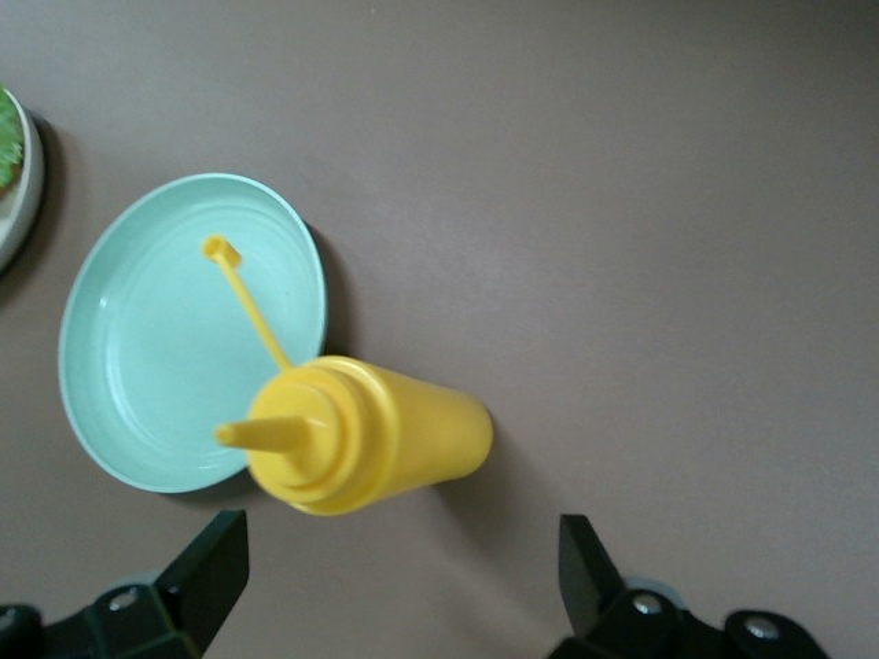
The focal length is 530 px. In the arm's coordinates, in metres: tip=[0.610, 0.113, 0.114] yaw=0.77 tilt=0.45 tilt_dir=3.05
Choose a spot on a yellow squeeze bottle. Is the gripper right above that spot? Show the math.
Yellow squeeze bottle: pixel (344, 433)
Going straight down, the gripper lands at: (487, 494)
Error right in the picture: about -0.012 m
Error up in the picture: about 0.028 m
Picture right, in the arm's axes = (cos(yaw), sin(yaw)) = (cos(0.77), sin(0.77)) = (0.718, 0.696)
Picture up, in the arm's axes = (-sin(yaw), cos(yaw)) = (-0.696, 0.718)
Move = error right * picture right + error up * picture up = -0.012 * (0.718, 0.696) + 0.028 * (-0.696, 0.718) = (-0.028, 0.012) m
Target = tip + move = (0.610, 0.113) + (-0.028, 0.012) = (0.582, 0.125) m
Length of the move = sqrt((-0.028)^2 + 0.012^2) = 0.030 m
Lined up (within 0.02 m)? 0.030 >= 0.02, so no
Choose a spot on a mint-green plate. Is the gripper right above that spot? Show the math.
Mint-green plate: pixel (162, 360)
Going straight down, the gripper lands at: (487, 494)
Error right in the picture: about -0.213 m
Error up in the picture: about 0.082 m
Picture right, in the arm's axes = (cos(yaw), sin(yaw)) = (cos(0.77), sin(0.77)) = (0.718, 0.696)
Picture up, in the arm's axes = (-sin(yaw), cos(yaw)) = (-0.696, 0.718)
Move = error right * picture right + error up * picture up = -0.213 * (0.718, 0.696) + 0.082 * (-0.696, 0.718) = (-0.210, -0.089) m
Target = tip + move = (0.610, 0.113) + (-0.210, -0.089) = (0.400, 0.024) m
Length of the move = sqrt((-0.210)^2 + (-0.089)^2) = 0.228 m
Lined up (within 0.02 m)? 0.228 >= 0.02, so no
